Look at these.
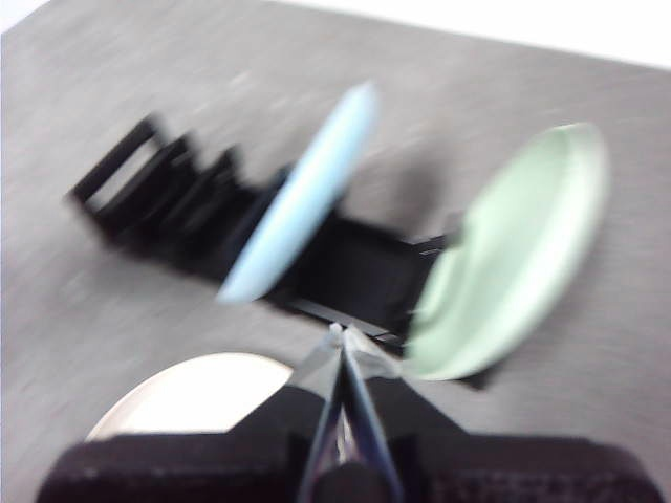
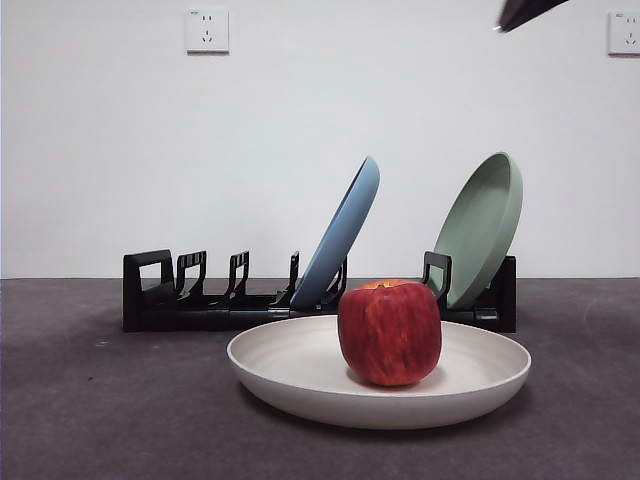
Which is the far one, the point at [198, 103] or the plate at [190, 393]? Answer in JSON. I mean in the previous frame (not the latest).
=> {"estimate": "point at [198, 103]"}
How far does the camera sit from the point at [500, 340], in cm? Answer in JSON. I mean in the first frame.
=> {"estimate_cm": 26.5}
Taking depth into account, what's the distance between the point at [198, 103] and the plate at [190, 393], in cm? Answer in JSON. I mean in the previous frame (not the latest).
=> {"estimate_cm": 38.4}
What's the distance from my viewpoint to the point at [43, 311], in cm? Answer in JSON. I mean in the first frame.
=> {"estimate_cm": 45.2}
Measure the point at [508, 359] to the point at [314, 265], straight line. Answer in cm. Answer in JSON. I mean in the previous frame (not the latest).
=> {"estimate_cm": 18.8}
